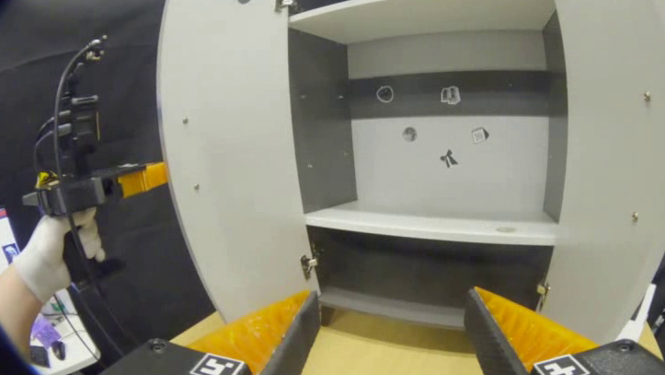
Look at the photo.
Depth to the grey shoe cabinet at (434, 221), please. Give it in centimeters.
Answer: Approximately 55.5 cm.
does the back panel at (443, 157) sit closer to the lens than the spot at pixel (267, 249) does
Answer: Nope.
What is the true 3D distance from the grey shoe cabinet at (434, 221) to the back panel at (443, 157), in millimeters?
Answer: Approximately 231 mm.
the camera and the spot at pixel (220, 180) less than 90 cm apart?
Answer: Yep.
